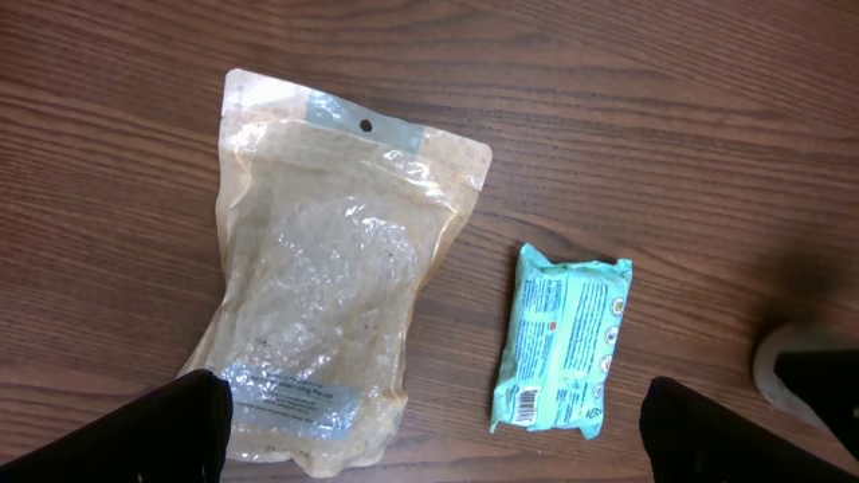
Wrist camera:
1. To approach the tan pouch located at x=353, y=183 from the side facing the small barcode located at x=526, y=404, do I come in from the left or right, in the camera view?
Right.
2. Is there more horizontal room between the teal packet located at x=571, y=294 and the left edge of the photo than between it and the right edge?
Yes.
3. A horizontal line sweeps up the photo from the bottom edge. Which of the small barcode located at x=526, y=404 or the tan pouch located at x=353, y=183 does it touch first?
The small barcode.
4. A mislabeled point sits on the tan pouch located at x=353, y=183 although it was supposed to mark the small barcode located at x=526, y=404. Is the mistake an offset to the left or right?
Left.
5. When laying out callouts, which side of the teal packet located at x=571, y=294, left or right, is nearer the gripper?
Left.
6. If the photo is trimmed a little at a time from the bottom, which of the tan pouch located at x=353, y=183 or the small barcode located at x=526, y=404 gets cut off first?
The small barcode.
